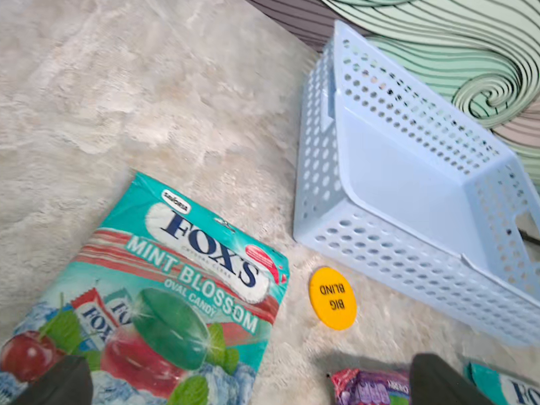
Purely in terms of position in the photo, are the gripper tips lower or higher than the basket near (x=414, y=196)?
lower
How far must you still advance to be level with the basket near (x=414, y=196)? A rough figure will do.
327 mm
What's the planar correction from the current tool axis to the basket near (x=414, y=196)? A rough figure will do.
222 mm right and 129 mm down
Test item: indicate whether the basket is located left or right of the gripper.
right
